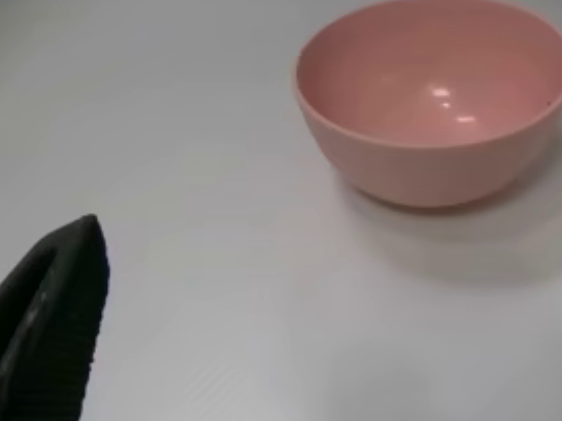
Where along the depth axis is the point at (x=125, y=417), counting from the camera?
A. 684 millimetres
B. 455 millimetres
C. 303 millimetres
C
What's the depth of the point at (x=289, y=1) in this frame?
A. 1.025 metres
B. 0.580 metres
B
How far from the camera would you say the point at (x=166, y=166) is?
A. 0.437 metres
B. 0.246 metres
A
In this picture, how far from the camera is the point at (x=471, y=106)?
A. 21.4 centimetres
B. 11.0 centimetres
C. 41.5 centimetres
C
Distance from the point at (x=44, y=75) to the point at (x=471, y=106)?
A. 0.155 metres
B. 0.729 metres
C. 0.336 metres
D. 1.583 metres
C
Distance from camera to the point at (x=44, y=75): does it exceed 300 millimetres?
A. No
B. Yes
B
